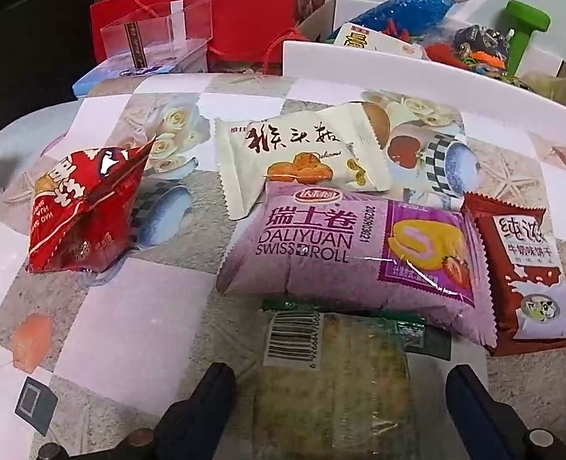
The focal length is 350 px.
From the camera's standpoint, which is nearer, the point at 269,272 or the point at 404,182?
the point at 269,272

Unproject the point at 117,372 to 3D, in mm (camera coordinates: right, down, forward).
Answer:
(-70, 55, 121)

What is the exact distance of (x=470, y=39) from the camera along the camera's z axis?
0.39m

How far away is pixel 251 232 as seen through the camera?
0.14 metres

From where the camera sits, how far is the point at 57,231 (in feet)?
0.38

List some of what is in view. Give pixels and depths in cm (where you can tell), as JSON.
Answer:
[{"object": "purple Swiss roll pouch", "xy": [357, 253], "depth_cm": 11.6}, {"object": "clear green-edged wrapped cake", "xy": [334, 393]}]

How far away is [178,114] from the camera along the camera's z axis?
0.23 m

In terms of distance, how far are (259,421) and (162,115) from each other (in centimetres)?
20.9

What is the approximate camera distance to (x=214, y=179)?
0.638 ft

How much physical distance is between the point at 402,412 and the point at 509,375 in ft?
0.21

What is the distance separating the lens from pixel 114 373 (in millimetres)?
121

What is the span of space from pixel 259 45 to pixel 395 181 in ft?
0.95

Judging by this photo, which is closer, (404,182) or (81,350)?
(81,350)

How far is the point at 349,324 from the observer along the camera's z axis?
0.11m

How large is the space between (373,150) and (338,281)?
0.09 meters

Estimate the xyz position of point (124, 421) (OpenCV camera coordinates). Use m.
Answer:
(-0.064, 0.069, 0.108)

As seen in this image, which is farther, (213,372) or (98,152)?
(98,152)

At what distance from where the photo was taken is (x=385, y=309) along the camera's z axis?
0.12 metres
